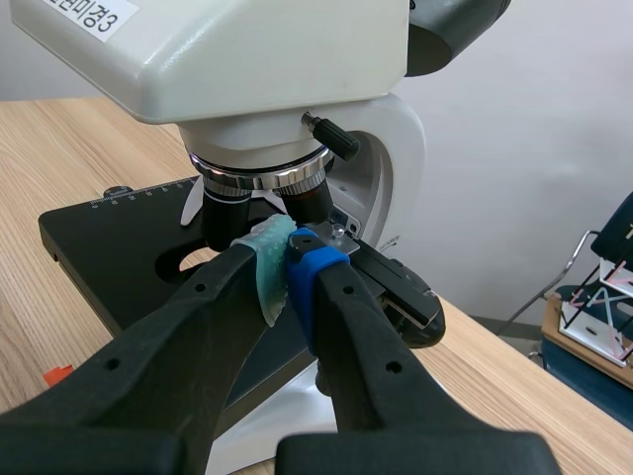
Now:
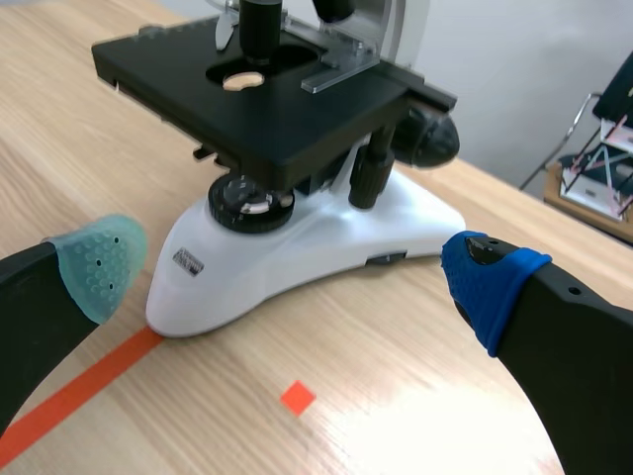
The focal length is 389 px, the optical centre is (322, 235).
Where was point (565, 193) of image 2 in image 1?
[564, 328]
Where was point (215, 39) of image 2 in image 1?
[182, 211]
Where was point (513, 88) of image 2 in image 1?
[514, 214]
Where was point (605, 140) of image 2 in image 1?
[605, 281]
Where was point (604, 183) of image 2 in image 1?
[606, 323]
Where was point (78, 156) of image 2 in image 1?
[48, 267]
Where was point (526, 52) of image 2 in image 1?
[526, 183]
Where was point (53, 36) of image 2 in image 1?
[68, 133]
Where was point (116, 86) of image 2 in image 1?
[57, 261]
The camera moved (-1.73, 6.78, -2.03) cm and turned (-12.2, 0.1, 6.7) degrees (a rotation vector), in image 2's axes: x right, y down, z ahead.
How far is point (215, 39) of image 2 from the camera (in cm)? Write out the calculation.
Match in image 1: (182, 211)
Lens distortion: small
Corrected for the turn = (182, 211) rotated by (12.2, -0.1, -6.7) degrees = (170, 143)
Disparity in y = 143 − 39 = 104 px
Pixels from centre = 143 − 235 = -92 px
Depth = (focal length × move down − pixels from centre × move ahead) / disparity = (389 × 6.78 − (-92) × (-2.03)) / 104 = (2637.42 − 186.76) / 104 = 2450.66 / 104 = 23.6 cm
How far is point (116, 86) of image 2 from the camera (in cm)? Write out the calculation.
Match in image 1: (57, 261)
Lens distortion: small
Corrected for the turn = (57, 261) rotated by (12.2, -0.1, -6.7) degrees = (56, 209)
Disparity in y = 209 − 86 = 123 px
Pixels from centre = 209 − 235 = -26 px
Depth = (focal length × move down − pixels from centre × move ahead) / disparity = (389 × 6.78 − (-26) × (-2.03)) / 123 = (2637.42 − 52.78) / 123 = 2584.64 / 123 = 21.0 cm
